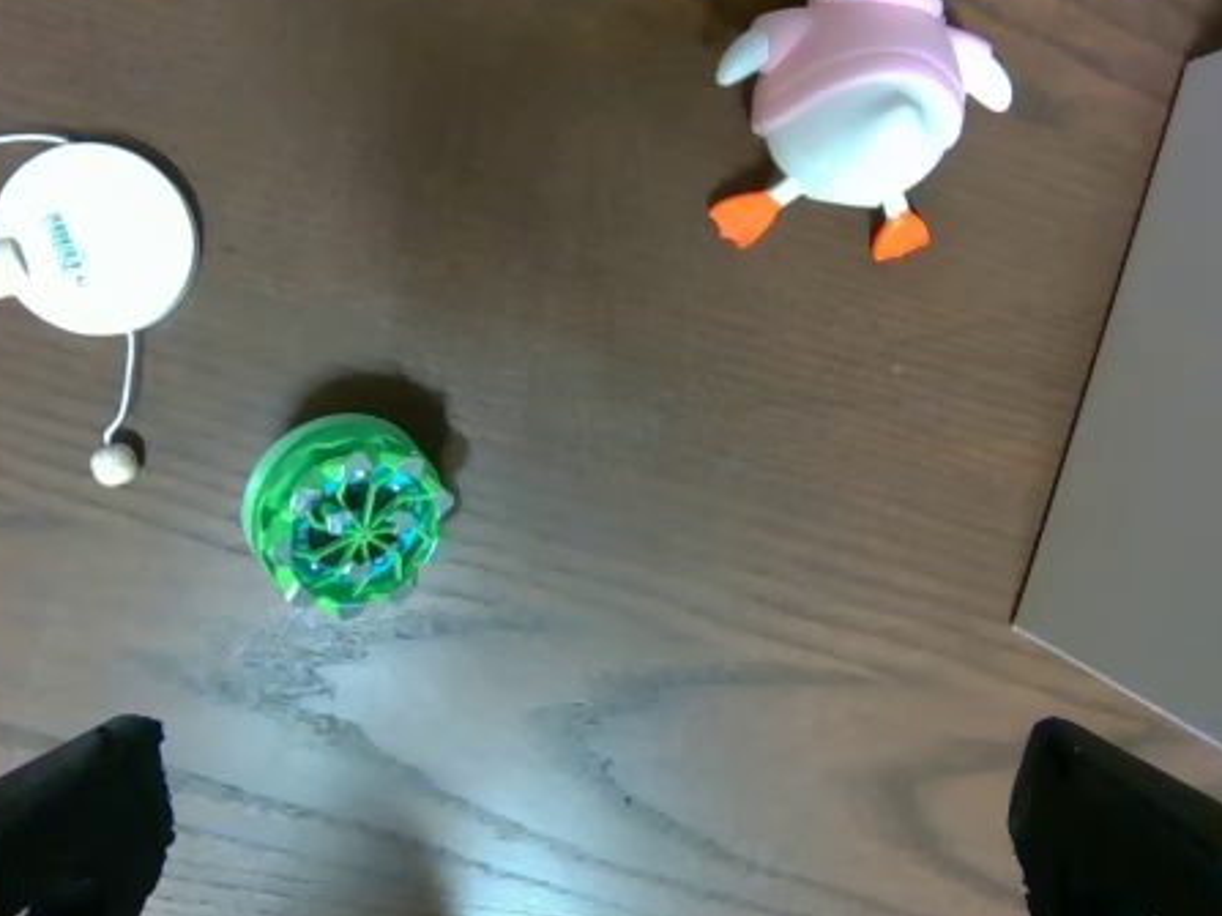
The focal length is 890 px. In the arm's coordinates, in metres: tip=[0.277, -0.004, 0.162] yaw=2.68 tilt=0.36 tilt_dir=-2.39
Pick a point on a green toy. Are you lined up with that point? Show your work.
Green toy: at (348, 501)
Spot straight below the gripper: (499, 497)
Gap right in the image ≈ -0.040 m
Gap up in the image ≈ 0.005 m
Image right, in the arm's axes = (cos(yaw), sin(yaw)) = (cos(2.68), sin(2.68)) = (-0.895, 0.445)
Image up, in the arm's axes = (-sin(yaw), cos(yaw)) = (-0.445, -0.895)
Move = gap right * image right + gap up * image up = -0.040 * (-0.895, 0.445) + 0.005 * (-0.445, -0.895) = (0.034, -0.022) m
Target = tip + move = (0.277, -0.004) + (0.034, -0.022) = (0.311, -0.026) m
Length of the move = sqrt(0.034^2 + (-0.022)^2) = 0.040 m
Lined up (within 0.02 m)? 0.040 >= 0.02, so no
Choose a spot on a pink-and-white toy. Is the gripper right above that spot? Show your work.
Pink-and-white toy: at (865, 66)
Spot straight below the gripper: (499, 497)
Gap right in the image ≈ 0.086 m
Gap up in the image ≈ 0.114 m
Image right, in the arm's axes = (cos(yaw), sin(yaw)) = (cos(2.68), sin(2.68)) = (-0.895, 0.445)
Image up, in the arm's axes = (-sin(yaw), cos(yaw)) = (-0.445, -0.895)
Move = gap right * image right + gap up * image up = 0.086 * (-0.895, 0.445) + 0.114 * (-0.445, -0.895) = (-0.128, -0.064) m
Target = tip + move = (0.277, -0.004) + (-0.128, -0.064) = (0.149, -0.068) m
Length of the move = sqrt((-0.128)^2 + (-0.064)^2) = 0.143 m
Lined up (within 0.02 m)? 0.143 >= 0.02, so no
